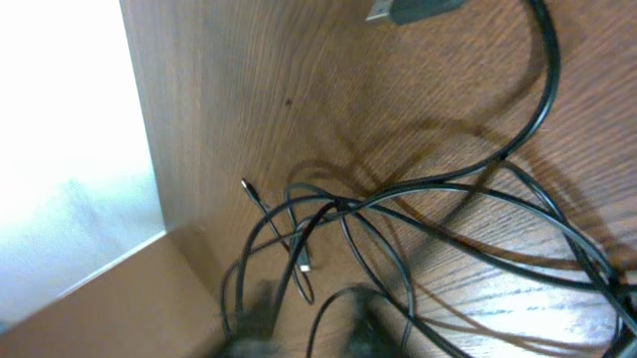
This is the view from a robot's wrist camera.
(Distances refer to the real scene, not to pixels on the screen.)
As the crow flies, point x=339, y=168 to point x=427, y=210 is 6.1 cm.
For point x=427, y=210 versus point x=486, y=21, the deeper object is point x=427, y=210.
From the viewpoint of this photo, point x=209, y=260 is 64.1 cm away.
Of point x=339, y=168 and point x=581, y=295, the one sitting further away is point x=339, y=168.
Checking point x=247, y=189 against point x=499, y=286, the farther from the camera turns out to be point x=247, y=189.
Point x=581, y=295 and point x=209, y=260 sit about 61.2 cm from each other.
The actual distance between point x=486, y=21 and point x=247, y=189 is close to 25.6 cm.
